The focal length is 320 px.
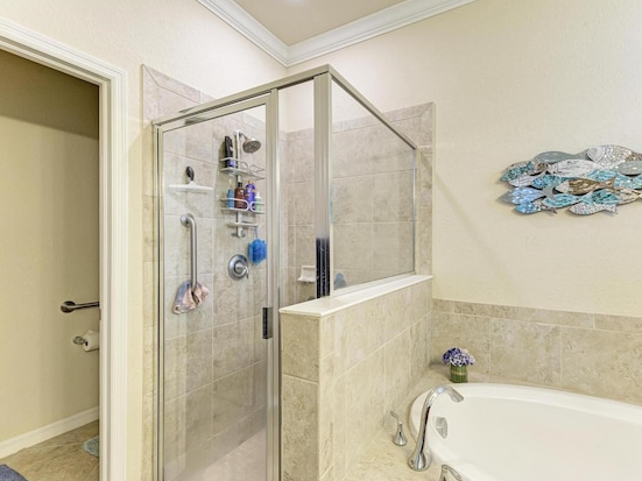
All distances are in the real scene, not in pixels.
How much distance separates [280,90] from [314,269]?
76 centimetres

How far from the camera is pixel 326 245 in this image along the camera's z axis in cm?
121

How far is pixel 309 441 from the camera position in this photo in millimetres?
1005

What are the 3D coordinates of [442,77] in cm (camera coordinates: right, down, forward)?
(76, -102, 196)

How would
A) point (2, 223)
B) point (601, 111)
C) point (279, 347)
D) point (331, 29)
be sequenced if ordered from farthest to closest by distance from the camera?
point (331, 29) > point (2, 223) > point (601, 111) > point (279, 347)

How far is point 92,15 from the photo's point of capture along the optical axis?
1.44m

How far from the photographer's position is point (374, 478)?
42.7 inches

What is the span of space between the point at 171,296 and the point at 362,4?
6.91 ft

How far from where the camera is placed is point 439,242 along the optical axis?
1962 mm

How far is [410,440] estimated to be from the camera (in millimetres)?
1259

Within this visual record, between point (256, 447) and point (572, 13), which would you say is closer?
point (256, 447)

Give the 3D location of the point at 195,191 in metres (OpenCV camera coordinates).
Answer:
(-0.63, -0.25, 1.67)

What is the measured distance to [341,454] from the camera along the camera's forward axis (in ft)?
3.57

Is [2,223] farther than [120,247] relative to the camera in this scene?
Yes

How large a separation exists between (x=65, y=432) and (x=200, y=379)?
1233 mm

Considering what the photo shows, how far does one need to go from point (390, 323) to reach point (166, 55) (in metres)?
1.78

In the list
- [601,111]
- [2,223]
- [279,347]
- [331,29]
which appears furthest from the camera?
[331,29]

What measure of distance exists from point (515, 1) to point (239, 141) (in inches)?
67.4

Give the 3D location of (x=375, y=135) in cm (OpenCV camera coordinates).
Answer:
(31, -59, 177)

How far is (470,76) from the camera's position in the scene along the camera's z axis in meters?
1.87

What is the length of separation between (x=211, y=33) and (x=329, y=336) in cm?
196

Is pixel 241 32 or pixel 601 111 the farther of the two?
pixel 241 32

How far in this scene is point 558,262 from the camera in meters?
1.61
